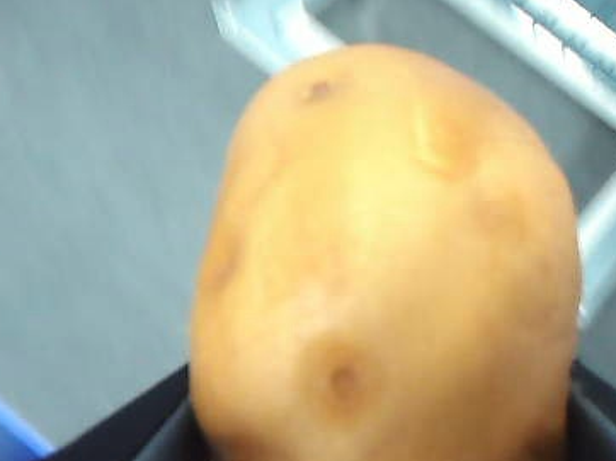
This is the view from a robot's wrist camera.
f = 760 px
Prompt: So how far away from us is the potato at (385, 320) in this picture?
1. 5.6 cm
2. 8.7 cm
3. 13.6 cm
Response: 2

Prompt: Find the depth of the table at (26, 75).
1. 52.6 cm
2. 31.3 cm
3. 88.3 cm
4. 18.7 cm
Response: 1

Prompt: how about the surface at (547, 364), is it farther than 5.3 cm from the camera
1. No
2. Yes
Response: 2

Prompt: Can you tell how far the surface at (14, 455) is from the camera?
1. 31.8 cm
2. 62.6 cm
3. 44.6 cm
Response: 3

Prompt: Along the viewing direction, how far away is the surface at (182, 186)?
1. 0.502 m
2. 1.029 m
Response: 1

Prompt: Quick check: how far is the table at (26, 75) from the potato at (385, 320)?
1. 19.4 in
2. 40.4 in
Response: 1

